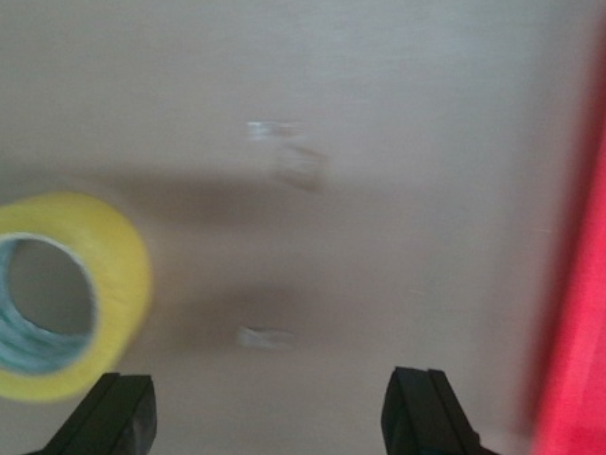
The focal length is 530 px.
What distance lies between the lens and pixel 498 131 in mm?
308

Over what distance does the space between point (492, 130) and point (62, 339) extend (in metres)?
0.292

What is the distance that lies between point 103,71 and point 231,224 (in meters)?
0.114

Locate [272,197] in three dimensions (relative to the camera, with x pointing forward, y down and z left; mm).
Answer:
(317, -18, 18)

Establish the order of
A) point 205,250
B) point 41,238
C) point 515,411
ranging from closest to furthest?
point 41,238
point 205,250
point 515,411

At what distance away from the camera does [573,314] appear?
305 millimetres

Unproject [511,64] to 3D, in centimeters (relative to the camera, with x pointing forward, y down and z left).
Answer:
(29.9, -9.3, -12.0)

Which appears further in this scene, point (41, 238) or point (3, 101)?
point (3, 101)

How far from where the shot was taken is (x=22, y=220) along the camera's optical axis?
26.4cm

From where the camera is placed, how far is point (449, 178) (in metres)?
0.314

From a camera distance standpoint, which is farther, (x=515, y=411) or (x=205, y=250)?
(x=515, y=411)

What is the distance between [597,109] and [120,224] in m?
0.287

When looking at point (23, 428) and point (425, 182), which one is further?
point (23, 428)

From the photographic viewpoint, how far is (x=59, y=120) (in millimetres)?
306

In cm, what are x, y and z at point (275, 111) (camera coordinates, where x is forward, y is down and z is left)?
(30.6, -6.7, 1.6)

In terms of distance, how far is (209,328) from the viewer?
337mm

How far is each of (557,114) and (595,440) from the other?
0.720 feet

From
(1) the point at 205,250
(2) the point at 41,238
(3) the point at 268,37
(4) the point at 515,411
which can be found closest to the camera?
(2) the point at 41,238

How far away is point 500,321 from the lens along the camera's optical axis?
33.5cm

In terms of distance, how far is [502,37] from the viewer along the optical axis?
0.296m

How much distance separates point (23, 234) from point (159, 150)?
0.086m

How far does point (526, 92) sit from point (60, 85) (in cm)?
26.9

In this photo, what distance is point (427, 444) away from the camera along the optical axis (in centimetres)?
12.8
